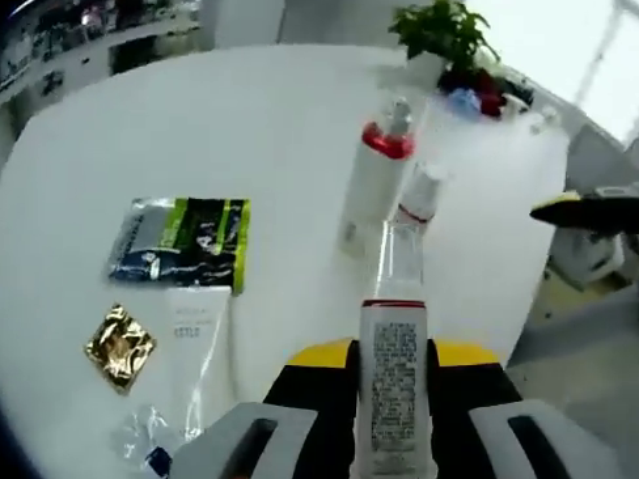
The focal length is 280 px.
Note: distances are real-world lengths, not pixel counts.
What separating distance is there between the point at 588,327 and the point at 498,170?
411 mm

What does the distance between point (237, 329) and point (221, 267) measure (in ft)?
0.207

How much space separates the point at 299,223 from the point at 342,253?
0.059 meters

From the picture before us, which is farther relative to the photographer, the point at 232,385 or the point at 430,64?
the point at 430,64

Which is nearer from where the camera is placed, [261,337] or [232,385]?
[232,385]

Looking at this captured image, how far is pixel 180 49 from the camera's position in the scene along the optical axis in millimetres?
2315

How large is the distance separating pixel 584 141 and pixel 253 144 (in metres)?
1.441

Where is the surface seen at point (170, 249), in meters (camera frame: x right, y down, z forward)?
(-0.154, 0.012, 0.254)

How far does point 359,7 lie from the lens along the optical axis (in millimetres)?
1995

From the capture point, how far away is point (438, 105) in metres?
0.689

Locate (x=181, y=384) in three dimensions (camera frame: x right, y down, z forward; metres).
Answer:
(-0.115, 0.112, 0.177)

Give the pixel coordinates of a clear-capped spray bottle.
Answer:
(393, 390)

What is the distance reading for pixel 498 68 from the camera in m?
1.087

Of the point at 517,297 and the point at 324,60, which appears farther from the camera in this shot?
the point at 324,60

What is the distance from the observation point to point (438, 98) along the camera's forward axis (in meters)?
0.740

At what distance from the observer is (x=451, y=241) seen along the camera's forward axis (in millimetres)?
317

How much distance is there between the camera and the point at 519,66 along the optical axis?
137.9 centimetres

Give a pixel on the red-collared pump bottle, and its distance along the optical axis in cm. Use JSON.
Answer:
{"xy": [373, 177], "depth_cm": 21.2}

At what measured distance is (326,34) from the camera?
7.890ft
